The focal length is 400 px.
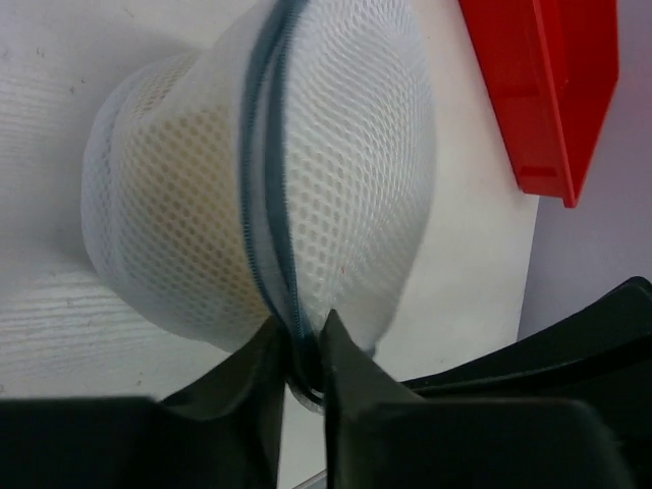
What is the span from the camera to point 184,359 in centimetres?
24.9

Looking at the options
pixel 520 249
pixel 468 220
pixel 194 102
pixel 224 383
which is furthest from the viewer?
pixel 520 249

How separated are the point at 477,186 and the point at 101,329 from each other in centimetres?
44.5

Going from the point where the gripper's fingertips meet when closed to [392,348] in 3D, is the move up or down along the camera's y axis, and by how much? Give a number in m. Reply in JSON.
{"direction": "down", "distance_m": 0.084}

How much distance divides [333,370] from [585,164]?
25.81 inches

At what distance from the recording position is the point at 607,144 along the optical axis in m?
0.667

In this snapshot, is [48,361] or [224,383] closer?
[224,383]

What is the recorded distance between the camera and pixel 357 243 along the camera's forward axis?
0.499 feet

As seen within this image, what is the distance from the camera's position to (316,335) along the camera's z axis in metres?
0.134

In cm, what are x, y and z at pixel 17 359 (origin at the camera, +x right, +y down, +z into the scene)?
(-14.9, 5.3, 18.6)

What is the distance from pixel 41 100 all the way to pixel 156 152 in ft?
0.275

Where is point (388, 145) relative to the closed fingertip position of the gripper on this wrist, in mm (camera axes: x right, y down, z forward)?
(32, -67, 18)

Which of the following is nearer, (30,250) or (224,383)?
(224,383)

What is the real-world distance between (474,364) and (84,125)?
0.680 feet

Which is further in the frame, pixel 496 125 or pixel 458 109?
pixel 496 125

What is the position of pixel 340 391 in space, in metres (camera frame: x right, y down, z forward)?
(0.002, 0.027, 0.075)

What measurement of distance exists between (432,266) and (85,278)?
0.353 metres

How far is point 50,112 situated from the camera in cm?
18.0

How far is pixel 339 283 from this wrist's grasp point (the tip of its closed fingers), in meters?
0.016

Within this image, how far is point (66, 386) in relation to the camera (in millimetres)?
202

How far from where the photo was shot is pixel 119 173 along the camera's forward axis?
0.486 ft

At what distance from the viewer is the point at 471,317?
0.560 meters

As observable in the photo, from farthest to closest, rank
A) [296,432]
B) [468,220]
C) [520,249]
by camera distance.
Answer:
[520,249] → [468,220] → [296,432]

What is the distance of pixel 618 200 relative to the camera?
0.656 m

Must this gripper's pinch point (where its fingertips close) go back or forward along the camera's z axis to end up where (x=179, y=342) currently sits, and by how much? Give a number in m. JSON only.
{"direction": "forward", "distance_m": 0.097}

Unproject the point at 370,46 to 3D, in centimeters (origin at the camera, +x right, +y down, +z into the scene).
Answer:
(1.5, -7.9, 15.5)

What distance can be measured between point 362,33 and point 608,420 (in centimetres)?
16.1
